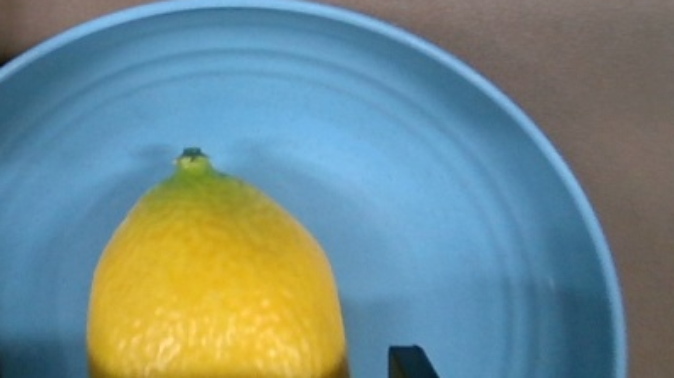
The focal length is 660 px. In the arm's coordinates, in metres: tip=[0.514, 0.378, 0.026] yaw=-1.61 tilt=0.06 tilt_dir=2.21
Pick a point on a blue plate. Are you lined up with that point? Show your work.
Blue plate: at (457, 217)
Where the gripper would land: (196, 356)
Offset right in the picture ≈ 0.068 m
Offset up in the picture ≈ 0.031 m
Picture right, in the arm's axes = (cos(yaw), sin(yaw)) = (cos(-1.61), sin(-1.61)) = (-0.039, -0.999)
Picture up, in the arm's axes = (-sin(yaw), cos(yaw)) = (0.999, -0.039)
Move = offset right × picture right + offset up × picture up = 0.068 × (-0.039, -0.999) + 0.031 × (0.999, -0.039) = (0.028, -0.069) m
New position = tip + move = (0.514, 0.378) + (0.028, -0.069) = (0.542, 0.309) m
Distance to move = √(0.028² + (-0.069)²) = 0.074 m
Lined up (within 0.02 m)? 0.074 ≥ 0.02, so no
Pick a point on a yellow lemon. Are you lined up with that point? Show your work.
Yellow lemon: at (216, 344)
Where the gripper would land: (196, 356)
Offset right in the picture ≈ 0.007 m
Offset up in the picture ≈ 0.021 m
Picture right, in the arm's axes = (cos(yaw), sin(yaw)) = (cos(-1.61), sin(-1.61)) = (-0.039, -0.999)
Picture up, in the arm's axes = (-sin(yaw), cos(yaw)) = (0.999, -0.039)
Move = offset right × picture right + offset up × picture up = 0.007 × (-0.039, -0.999) + 0.021 × (0.999, -0.039) = (0.021, -0.008) m
New position = tip + move = (0.514, 0.378) + (0.021, -0.008) = (0.535, 0.370) m
Distance to move = √(0.021² + (-0.008)²) = 0.022 m
Lined up (within 0.02 m)? 0.022 ≥ 0.02, so no
